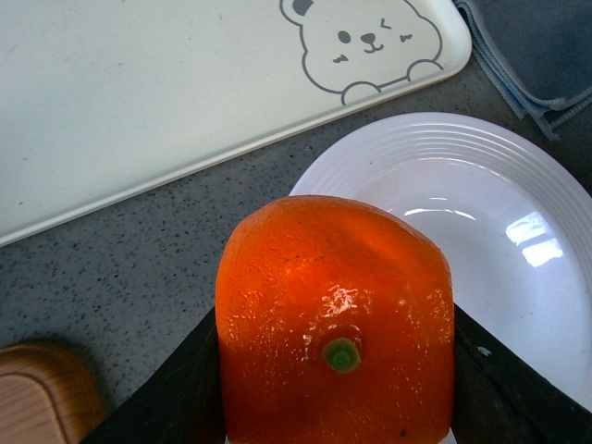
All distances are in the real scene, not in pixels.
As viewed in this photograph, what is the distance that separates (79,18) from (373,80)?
20.6 centimetres

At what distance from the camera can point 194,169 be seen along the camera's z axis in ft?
0.74

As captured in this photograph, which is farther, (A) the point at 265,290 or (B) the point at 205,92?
(B) the point at 205,92

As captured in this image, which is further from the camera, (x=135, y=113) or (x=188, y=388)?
(x=135, y=113)

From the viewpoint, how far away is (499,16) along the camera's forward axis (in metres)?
0.29

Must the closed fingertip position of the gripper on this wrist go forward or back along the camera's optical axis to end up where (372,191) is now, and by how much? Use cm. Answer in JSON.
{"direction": "forward", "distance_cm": 11.7}

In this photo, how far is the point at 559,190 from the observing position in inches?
8.80

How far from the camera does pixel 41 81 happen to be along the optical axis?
0.23 meters

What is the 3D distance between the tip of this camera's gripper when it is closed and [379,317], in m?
0.03

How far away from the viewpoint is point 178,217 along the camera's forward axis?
223 mm

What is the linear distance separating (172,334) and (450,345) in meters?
0.17

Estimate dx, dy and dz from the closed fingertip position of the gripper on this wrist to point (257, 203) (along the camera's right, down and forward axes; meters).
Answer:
(-0.033, -0.037, 0.130)

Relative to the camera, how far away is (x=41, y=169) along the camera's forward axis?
217 millimetres

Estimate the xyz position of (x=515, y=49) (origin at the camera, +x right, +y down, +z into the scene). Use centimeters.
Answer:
(17.0, -13.8, 28.3)

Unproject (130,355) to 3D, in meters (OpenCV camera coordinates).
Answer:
(-0.090, 0.070, 0.201)

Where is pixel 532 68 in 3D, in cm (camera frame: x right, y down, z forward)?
(18.2, -12.2, 28.0)

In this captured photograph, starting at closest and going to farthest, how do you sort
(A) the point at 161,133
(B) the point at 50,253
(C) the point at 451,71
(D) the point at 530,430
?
(D) the point at 530,430
(B) the point at 50,253
(A) the point at 161,133
(C) the point at 451,71

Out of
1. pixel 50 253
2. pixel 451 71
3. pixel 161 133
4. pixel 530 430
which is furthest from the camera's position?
pixel 451 71

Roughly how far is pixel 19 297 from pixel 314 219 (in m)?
0.20

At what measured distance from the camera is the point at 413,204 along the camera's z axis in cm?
23.2

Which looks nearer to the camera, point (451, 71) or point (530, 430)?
point (530, 430)

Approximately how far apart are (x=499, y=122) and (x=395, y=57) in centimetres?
9.2

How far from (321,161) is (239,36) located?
0.412 ft

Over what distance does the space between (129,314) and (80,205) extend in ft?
0.23

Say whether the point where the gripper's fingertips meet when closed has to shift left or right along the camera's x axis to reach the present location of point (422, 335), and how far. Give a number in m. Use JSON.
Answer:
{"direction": "right", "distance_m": 0.018}

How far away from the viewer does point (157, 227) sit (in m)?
0.22

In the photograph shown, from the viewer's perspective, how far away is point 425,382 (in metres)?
0.08
